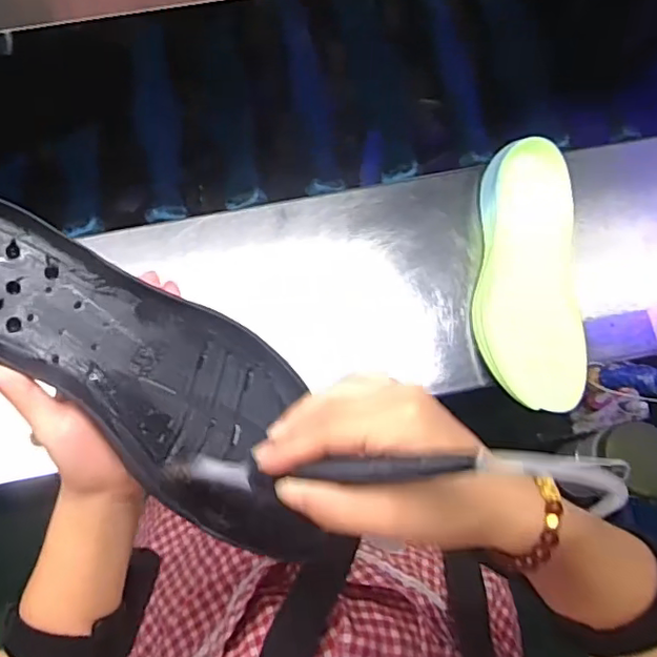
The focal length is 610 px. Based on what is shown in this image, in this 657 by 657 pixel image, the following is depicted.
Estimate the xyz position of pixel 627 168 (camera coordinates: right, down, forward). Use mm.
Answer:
(328, -178, 700)

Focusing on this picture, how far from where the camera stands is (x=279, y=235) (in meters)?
0.650

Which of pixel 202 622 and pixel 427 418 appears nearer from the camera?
pixel 427 418

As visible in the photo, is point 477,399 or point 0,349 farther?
point 477,399

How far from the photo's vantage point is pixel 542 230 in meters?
0.646

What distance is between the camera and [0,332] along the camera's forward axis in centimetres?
33.0

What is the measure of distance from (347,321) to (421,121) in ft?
1.025

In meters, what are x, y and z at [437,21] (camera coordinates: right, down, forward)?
(0.138, -0.390, 0.773)

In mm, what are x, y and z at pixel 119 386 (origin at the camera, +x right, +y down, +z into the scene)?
(-124, 34, 356)

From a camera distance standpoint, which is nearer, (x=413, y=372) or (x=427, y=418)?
(x=427, y=418)

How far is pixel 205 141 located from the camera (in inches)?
30.73

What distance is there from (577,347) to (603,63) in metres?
0.406

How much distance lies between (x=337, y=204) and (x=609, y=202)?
29.6 centimetres

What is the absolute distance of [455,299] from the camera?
2.186ft

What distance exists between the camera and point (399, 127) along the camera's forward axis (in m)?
0.810

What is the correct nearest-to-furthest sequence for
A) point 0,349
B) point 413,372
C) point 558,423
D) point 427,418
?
point 427,418 < point 0,349 < point 413,372 < point 558,423

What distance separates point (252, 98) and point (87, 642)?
0.657 meters

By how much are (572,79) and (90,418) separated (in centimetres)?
76.6

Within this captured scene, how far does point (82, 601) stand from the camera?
1.183ft

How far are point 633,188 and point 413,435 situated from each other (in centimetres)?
56.2

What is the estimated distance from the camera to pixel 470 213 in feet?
2.304

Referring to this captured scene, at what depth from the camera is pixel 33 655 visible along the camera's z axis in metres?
0.358

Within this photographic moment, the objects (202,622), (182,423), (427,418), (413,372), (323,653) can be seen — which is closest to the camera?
(427,418)
